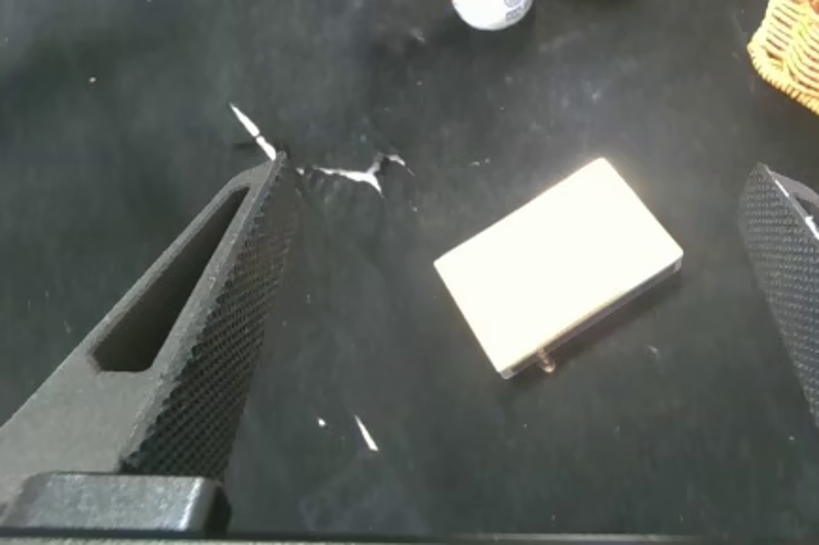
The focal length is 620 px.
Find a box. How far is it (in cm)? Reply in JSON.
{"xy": [561, 266], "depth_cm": 27.7}
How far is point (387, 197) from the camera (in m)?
0.34
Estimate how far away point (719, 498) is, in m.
0.24
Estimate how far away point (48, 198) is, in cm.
39.1
